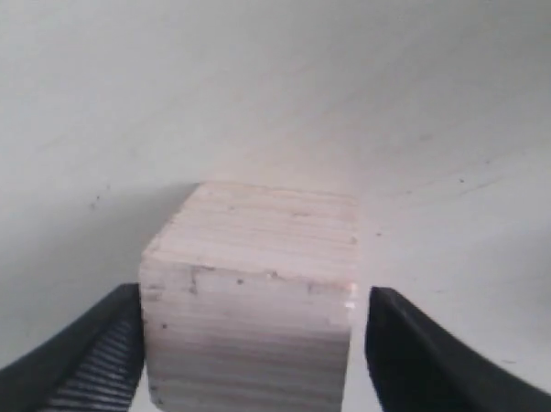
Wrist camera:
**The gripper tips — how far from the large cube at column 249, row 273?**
2.9cm

